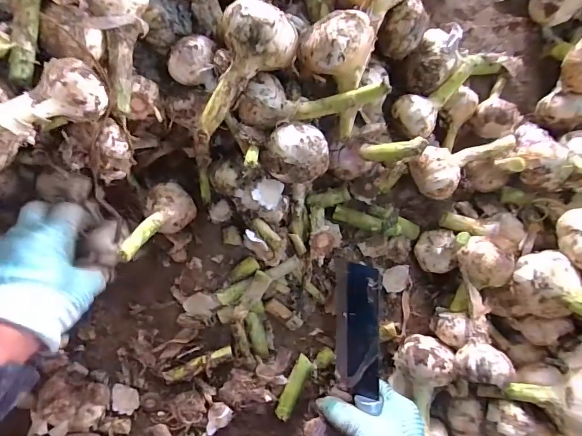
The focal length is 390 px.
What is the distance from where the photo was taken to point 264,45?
0.309 metres

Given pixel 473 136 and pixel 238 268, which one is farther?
pixel 473 136

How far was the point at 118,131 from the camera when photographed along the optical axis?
32.2 cm

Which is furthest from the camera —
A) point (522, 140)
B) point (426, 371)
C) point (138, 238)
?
point (522, 140)

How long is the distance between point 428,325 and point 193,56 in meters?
0.359

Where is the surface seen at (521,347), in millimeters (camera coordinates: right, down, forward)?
(242, 136, 408)

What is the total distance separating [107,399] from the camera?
1.253ft

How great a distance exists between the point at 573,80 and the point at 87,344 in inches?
22.46

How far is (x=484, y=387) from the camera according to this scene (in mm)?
376

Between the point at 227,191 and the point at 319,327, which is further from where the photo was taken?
the point at 319,327

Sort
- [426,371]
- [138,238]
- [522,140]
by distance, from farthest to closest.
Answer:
[522,140] > [426,371] > [138,238]

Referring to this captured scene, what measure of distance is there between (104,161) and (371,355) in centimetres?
29.3

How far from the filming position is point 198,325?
1.291ft

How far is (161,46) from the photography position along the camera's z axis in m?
0.342

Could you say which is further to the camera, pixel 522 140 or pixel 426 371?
pixel 522 140

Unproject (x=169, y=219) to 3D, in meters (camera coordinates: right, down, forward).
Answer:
(-0.114, 0.001, 0.359)

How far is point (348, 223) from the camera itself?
41.6 centimetres

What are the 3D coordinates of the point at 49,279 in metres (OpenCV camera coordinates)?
(-0.180, 0.046, 0.287)

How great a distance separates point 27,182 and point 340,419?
14.05 inches

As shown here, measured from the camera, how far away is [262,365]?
0.399m

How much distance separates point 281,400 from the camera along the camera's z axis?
15.52 inches

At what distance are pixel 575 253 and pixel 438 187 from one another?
0.423ft

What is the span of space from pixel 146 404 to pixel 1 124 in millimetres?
292
